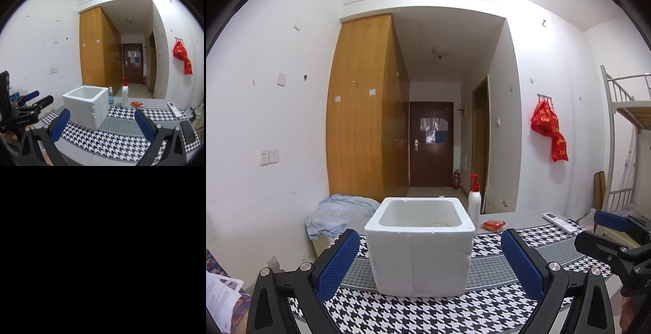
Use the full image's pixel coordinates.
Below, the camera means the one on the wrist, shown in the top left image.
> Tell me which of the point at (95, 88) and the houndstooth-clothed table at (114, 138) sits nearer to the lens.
the houndstooth-clothed table at (114, 138)
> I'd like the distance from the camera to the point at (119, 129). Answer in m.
around 0.326 m
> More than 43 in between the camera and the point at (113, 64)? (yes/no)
yes
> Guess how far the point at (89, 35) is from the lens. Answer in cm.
around 146.6 cm
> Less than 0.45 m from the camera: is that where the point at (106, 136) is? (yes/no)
yes
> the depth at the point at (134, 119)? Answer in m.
around 0.376 m
